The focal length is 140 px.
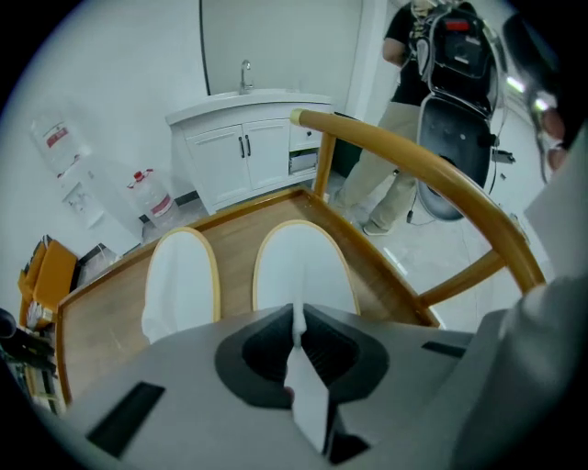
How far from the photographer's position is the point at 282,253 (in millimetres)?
159

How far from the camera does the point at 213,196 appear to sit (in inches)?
31.50

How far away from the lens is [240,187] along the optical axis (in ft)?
2.852

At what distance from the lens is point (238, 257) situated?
0.171m

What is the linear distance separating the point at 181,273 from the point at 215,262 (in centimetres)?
5.0

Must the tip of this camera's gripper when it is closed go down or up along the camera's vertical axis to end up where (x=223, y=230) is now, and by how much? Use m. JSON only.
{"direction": "up", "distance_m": 0.061}

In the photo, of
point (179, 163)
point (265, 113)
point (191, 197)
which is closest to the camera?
point (265, 113)

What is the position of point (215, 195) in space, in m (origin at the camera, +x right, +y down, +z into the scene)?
(-0.505, -0.264, 0.800)

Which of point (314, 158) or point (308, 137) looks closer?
point (308, 137)

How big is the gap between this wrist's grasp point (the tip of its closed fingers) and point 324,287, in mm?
45

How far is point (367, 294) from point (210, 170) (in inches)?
34.76

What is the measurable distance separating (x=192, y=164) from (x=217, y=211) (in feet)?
1.301

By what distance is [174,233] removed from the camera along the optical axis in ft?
0.518

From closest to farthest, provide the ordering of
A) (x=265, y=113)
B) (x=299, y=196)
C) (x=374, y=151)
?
(x=374, y=151), (x=299, y=196), (x=265, y=113)

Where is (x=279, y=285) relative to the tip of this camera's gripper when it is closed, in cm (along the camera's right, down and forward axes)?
(-2.4, 0.1, 3.4)

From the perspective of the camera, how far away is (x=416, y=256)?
3.123 feet

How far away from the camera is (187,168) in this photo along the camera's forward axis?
0.581 meters

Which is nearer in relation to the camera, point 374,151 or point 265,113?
point 374,151

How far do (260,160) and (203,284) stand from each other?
0.855 metres

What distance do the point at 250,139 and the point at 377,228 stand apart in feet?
3.500

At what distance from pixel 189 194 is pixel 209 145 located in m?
0.775

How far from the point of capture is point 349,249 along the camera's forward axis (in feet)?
0.604

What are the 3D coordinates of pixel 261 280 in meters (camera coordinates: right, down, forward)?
(-0.036, 0.050, 0.147)

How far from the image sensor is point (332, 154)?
182mm

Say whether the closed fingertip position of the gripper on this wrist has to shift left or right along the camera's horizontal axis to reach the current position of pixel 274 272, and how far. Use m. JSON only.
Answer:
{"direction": "left", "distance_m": 0.030}

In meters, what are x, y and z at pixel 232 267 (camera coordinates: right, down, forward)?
(-0.077, 0.040, 0.163)

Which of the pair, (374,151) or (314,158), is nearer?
(374,151)
